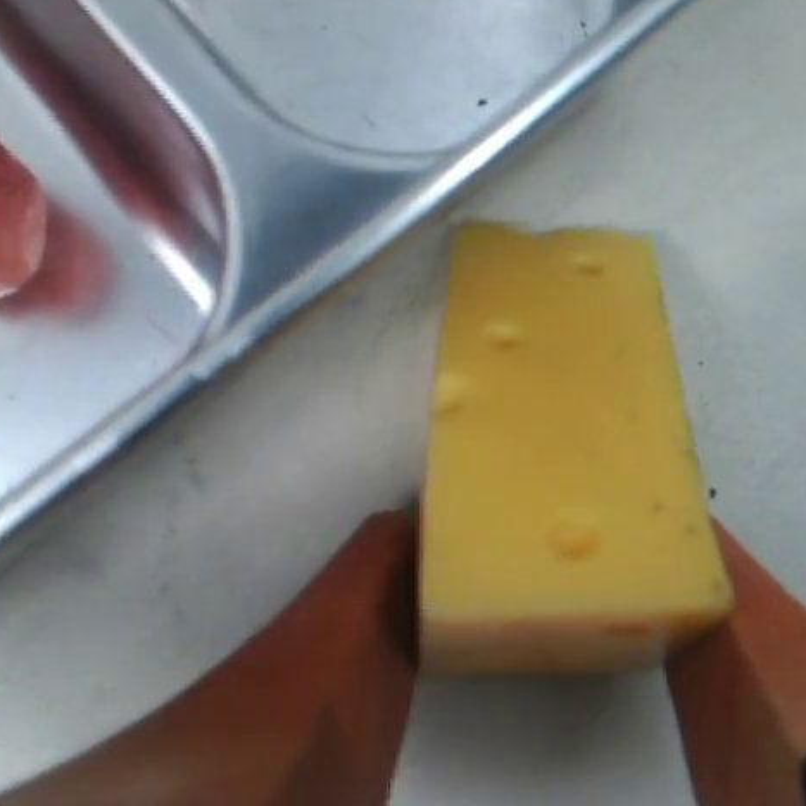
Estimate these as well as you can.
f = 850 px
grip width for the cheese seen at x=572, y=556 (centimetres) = 3
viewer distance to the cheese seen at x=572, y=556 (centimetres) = 9
